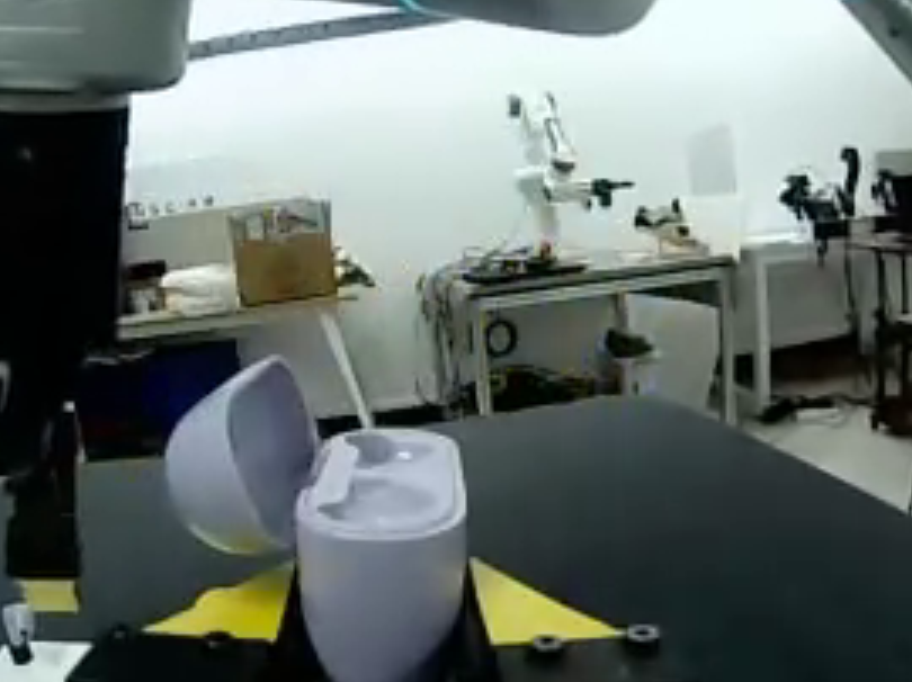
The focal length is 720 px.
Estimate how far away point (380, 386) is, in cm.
311.6
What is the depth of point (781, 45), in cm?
312.9
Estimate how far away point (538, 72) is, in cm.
308.7
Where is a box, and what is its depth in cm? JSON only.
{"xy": [282, 241], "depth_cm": 245.6}
